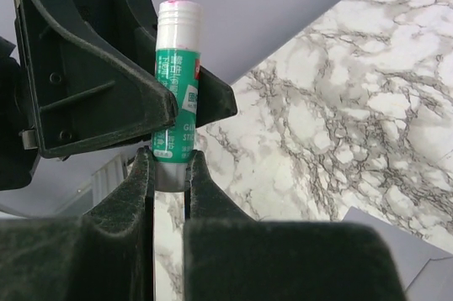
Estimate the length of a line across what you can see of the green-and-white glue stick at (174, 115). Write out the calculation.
Real size ~ 7.8 cm
Edges: (171, 192), (180, 0)
Size in the image = sqrt((180 - 171)**2 + (192 - 0)**2) = 192 px
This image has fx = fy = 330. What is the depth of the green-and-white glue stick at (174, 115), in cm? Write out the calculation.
Depth = focal length * real size / size in the image = 330 * 7.8 / 192 = 13.4 cm
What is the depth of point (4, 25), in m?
0.561
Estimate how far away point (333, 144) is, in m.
0.478
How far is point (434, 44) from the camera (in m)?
0.477
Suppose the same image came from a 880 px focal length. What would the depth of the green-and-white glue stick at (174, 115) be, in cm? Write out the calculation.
Depth = focal length * real size / size in the image = 880 * 7.8 / 192 = 35.8 cm
